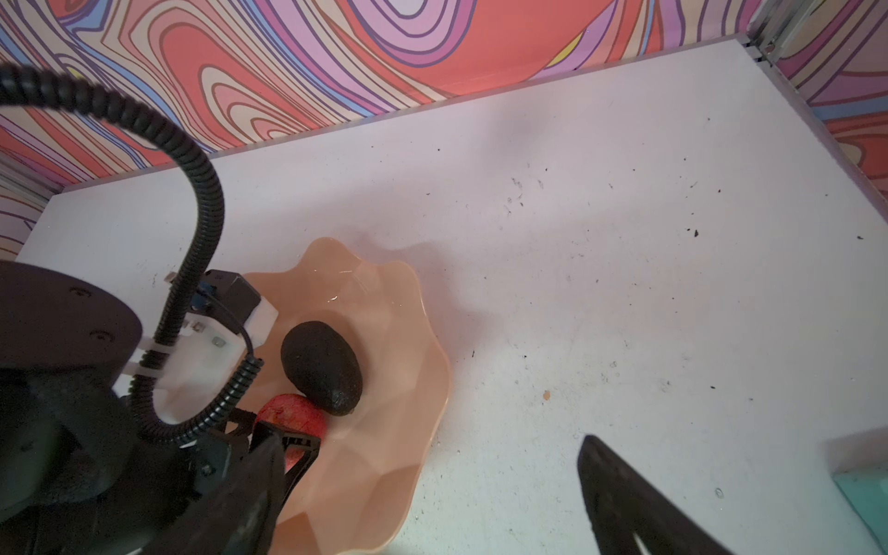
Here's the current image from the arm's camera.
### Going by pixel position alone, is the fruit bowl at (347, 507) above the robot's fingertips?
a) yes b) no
b

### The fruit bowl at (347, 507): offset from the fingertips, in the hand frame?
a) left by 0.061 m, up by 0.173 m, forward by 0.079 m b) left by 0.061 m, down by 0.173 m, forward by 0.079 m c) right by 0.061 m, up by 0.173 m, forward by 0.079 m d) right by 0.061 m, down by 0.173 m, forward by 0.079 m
b

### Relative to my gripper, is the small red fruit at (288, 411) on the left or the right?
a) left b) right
a

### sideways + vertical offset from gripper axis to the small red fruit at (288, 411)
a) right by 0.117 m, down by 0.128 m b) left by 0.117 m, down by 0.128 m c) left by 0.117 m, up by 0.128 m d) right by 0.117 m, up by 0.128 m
b

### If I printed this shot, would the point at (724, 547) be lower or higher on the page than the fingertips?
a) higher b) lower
b

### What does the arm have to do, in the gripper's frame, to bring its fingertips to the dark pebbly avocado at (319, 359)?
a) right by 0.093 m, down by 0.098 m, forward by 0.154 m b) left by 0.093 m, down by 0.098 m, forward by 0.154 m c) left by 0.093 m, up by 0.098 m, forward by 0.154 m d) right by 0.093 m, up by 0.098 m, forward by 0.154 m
b

